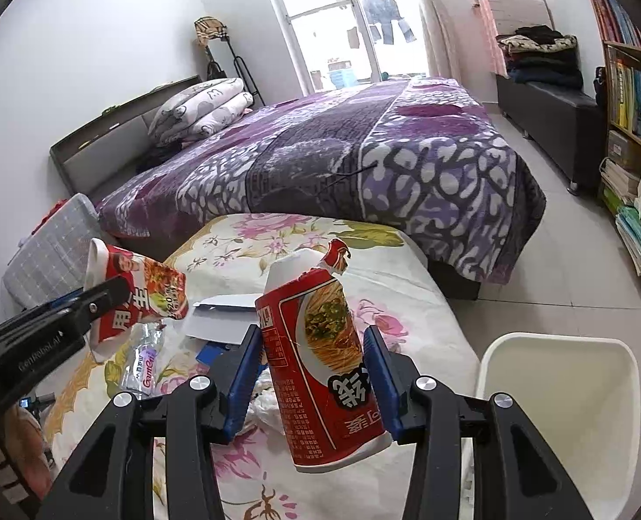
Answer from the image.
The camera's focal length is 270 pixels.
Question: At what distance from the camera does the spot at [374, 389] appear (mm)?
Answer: It's about 87mm away.

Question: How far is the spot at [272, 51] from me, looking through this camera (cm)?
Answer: 200.8cm or so.

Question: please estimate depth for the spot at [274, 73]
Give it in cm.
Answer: Estimated at 217.4cm.

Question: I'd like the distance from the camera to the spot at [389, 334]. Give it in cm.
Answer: The depth is 27.2cm.

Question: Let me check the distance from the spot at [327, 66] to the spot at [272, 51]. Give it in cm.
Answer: roughly 56.2cm

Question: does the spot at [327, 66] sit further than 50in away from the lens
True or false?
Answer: true

